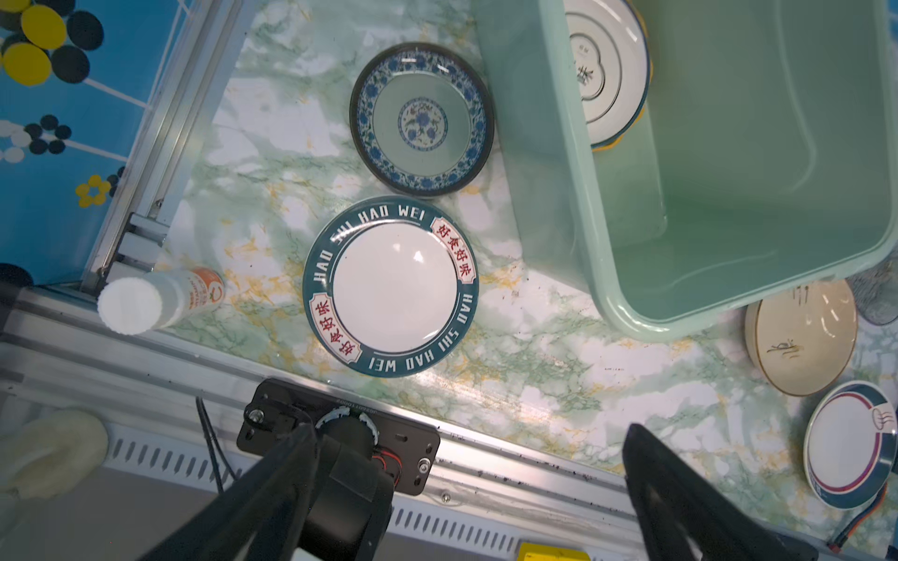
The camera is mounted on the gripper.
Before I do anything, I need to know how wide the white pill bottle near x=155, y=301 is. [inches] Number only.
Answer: 1.7
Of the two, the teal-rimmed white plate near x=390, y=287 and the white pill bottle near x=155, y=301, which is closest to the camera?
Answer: white pill bottle
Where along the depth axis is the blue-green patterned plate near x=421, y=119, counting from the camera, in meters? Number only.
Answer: 0.347
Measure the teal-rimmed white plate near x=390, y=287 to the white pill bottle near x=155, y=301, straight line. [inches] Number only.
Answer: 7.5
